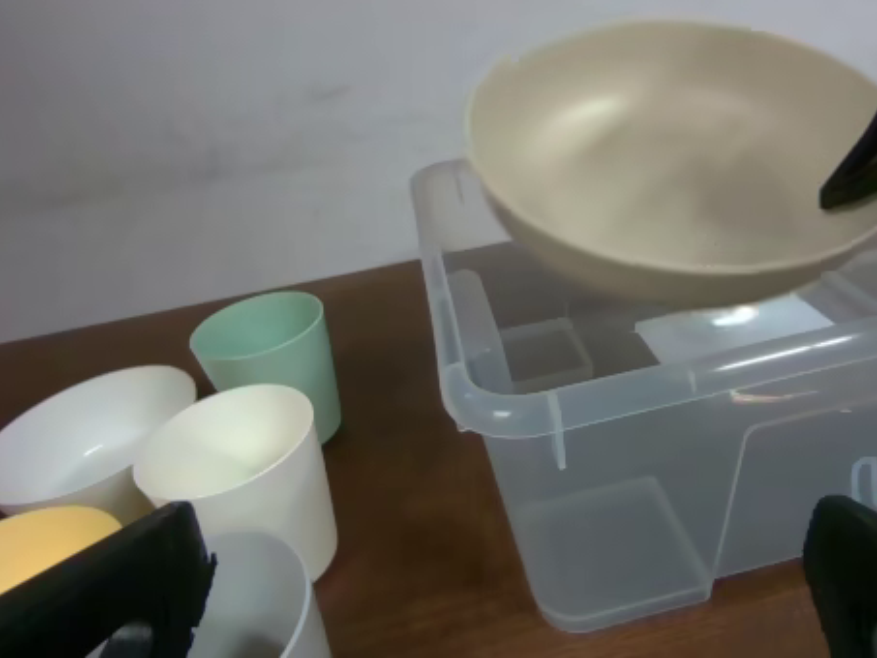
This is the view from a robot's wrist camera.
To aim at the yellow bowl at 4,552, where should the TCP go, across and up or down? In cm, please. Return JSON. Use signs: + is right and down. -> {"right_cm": -24.4, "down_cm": 16.3}
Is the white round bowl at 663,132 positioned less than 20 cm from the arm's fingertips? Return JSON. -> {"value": false}
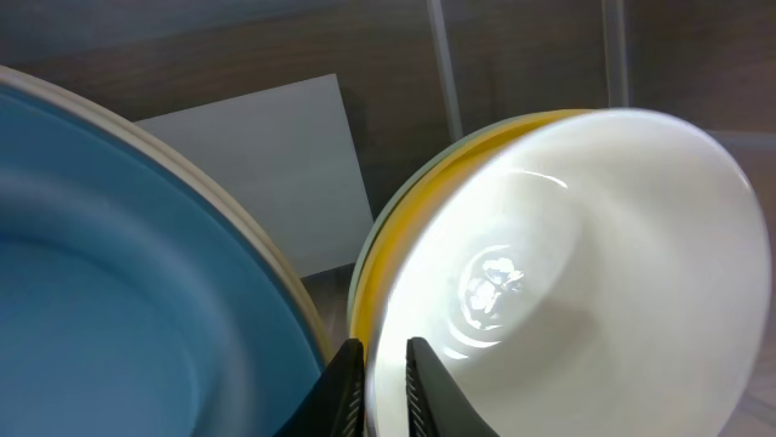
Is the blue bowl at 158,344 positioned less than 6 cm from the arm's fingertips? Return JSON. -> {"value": false}
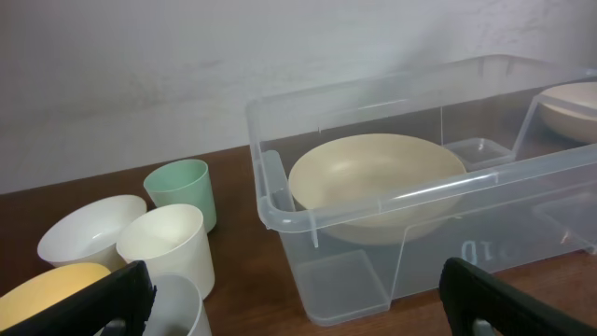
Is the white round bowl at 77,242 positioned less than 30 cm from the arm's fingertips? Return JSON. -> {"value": false}
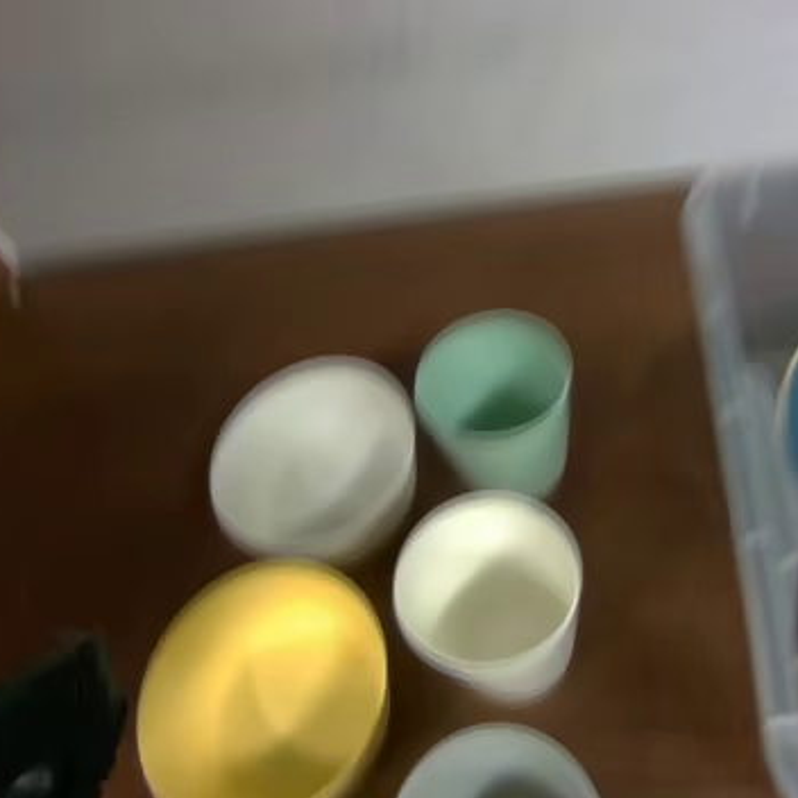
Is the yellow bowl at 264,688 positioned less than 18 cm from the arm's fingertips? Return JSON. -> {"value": false}
